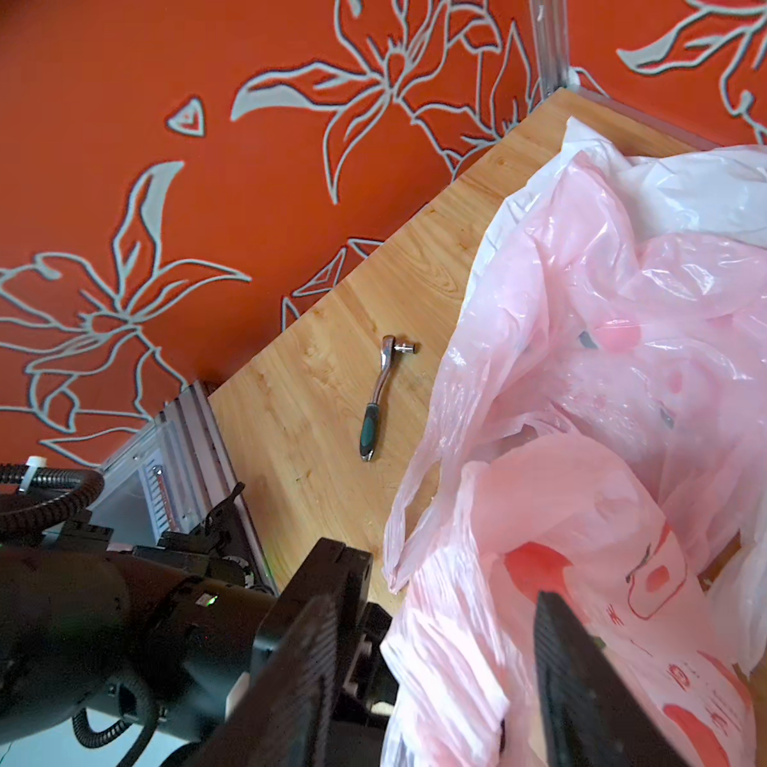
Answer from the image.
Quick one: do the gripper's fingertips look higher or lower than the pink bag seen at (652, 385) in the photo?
Lower.
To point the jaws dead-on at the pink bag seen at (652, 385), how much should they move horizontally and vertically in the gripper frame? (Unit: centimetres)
Right: 20.8cm / down: 10.9cm.
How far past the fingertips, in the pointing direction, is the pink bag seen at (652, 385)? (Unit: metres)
0.312m.
